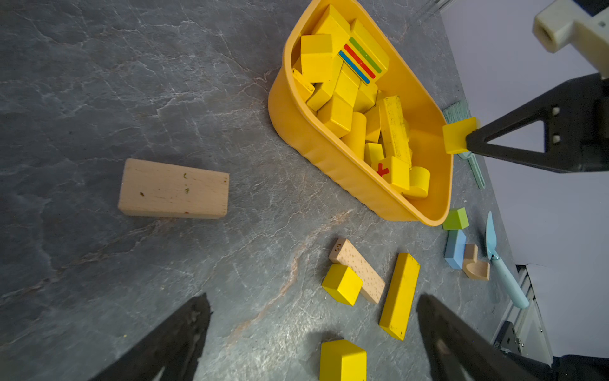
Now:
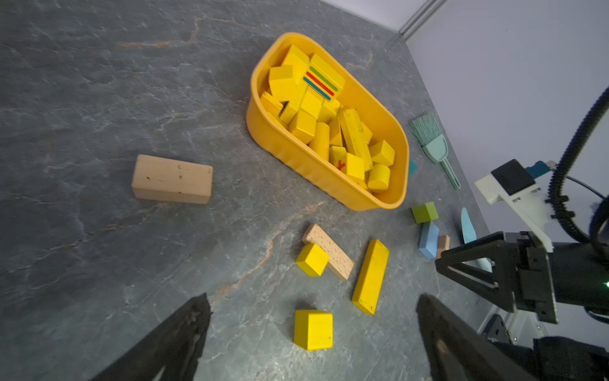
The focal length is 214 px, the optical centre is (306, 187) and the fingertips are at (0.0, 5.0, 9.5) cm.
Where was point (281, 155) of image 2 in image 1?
[312, 154]
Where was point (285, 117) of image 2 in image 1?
[314, 104]
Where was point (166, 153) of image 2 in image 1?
[165, 151]
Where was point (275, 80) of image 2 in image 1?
[310, 54]
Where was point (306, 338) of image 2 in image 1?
[339, 378]
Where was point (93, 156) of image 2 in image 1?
[61, 155]
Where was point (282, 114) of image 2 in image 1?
[310, 99]
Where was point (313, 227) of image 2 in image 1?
[344, 243]
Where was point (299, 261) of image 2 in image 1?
[329, 287]
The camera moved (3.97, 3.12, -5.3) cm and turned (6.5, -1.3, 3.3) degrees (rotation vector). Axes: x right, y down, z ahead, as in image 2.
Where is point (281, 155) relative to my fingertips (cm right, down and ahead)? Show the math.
Match in image 1: (312, 154)
Lens distortion: small
Without the rotation = (312, 154) rotated by (-6.5, 1.3, -3.3) degrees = (316, 178)
Shift in x = 316 - 281 = 35 px
Pixels from centre = 316 - 306 = 10 px
Depth = (focal length * move right - pixels from centre * move ahead) / shift = (214 * 3.97 - 10 * (-5.3)) / 35 = (849.58 - (-53)) / 35 = 902.58 / 35 = 25.8 cm
Right of the camera ≈ -3.0 cm
Down from the camera ≈ -3.6 cm
Offset = (right, down, depth) - fingertips = (-3.0, -3.6, 25.8) - (0.0, 5.0, 9.5) = (-3.0, -8.6, 16.3) cm
Between the fingers? no
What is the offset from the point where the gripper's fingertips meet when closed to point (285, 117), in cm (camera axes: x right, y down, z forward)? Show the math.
Match in image 1: (314, 104)
Lens distortion: small
Without the rotation = (314, 104) rotated by (-6.5, 1.3, -3.3) degrees = (315, 130)
Shift in x = 315 - 285 = 30 px
Pixels from centre = 315 - 306 = 9 px
Depth = (focal length * move right - pixels from centre * move ahead) / shift = (214 * 3.97 - 9 * (-5.3)) / 30 = (849.58 - (-47.7)) / 30 = 897.28 / 30 = 29.9 cm
Right of the camera ≈ -2.9 cm
Down from the camera ≈ -9.1 cm
Offset = (right, down, depth) - fingertips = (-2.9, -9.1, 29.9) - (0.0, 5.0, 9.5) = (-2.9, -14.1, 20.4) cm
Between the fingers? no
